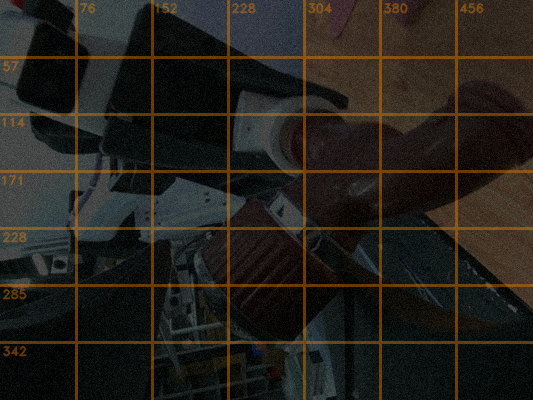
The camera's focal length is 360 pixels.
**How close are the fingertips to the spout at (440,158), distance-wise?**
87 mm

